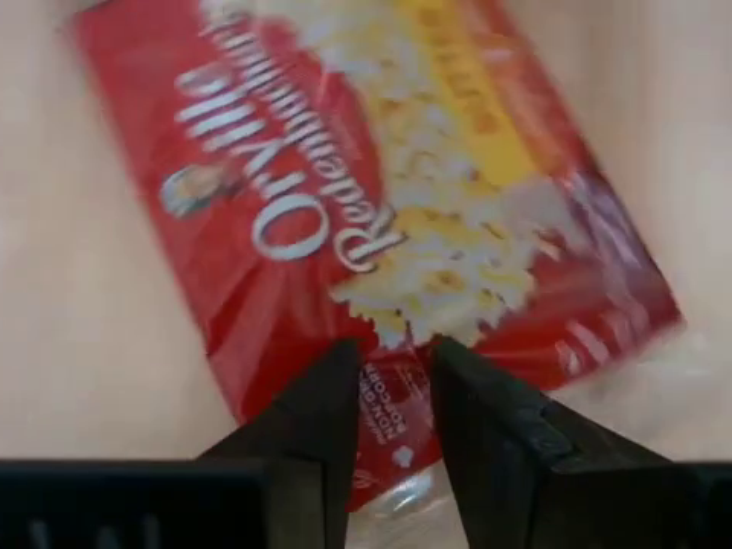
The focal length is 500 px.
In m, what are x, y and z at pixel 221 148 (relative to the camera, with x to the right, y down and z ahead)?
(-0.033, -0.029, 0.111)

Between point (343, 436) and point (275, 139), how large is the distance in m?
0.068

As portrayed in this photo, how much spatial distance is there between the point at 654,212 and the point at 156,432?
135mm

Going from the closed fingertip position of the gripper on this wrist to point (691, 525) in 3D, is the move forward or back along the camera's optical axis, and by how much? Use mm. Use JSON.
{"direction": "back", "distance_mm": 72}

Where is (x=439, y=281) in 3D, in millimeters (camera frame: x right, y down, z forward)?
(16, 2, 111)

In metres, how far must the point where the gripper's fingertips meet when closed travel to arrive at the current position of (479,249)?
0.033

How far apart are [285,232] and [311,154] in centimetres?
1.9

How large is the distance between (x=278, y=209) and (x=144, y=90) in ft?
0.144

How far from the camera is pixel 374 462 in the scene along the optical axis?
0.103m

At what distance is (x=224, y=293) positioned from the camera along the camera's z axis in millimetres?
107

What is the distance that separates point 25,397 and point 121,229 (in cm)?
4.3

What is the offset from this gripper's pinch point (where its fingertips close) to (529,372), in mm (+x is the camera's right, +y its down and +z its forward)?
(30, 2, 1)

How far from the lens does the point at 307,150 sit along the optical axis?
112 millimetres

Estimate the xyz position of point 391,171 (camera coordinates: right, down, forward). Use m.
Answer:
(0.006, -0.024, 0.114)

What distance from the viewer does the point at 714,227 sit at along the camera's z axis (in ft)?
0.436

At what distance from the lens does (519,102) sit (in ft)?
0.400

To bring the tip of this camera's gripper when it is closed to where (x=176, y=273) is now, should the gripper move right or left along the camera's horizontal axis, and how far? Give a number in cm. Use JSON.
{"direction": "left", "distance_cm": 4.9}

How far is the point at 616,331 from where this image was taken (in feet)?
0.369

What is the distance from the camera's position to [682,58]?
5.63 inches

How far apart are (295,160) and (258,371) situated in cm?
4.7

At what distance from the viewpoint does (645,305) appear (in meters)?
0.114

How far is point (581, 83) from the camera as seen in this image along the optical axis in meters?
0.138
